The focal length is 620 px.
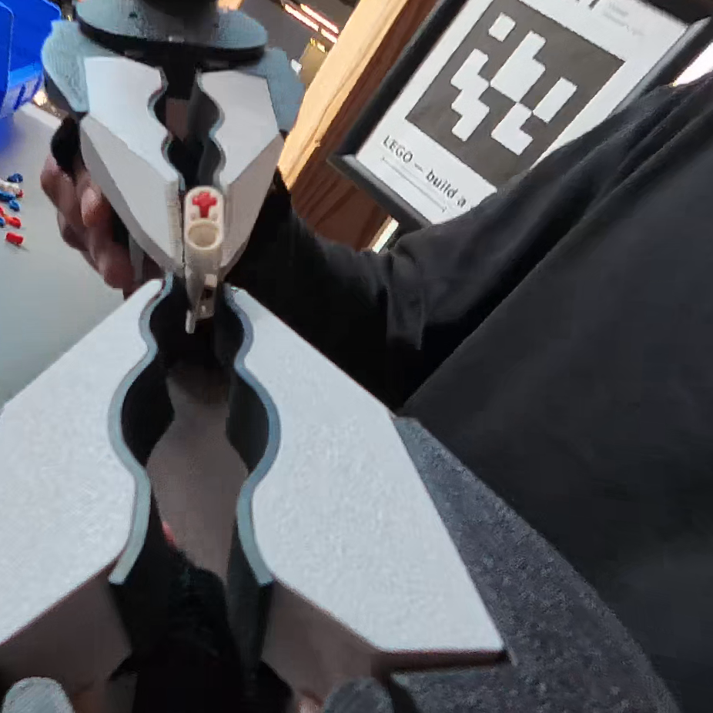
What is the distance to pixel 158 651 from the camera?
0.550 feet

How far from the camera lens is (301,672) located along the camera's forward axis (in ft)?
0.23

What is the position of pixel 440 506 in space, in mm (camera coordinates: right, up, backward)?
(9, -20, -86)

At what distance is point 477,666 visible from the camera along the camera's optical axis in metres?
0.07

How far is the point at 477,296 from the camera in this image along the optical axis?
1.398ft

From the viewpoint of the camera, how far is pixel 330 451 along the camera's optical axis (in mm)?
91

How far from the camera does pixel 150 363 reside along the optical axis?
101 mm

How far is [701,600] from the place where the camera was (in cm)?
25.9

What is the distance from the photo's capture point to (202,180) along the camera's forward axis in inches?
7.12

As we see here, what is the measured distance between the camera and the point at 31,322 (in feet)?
0.94
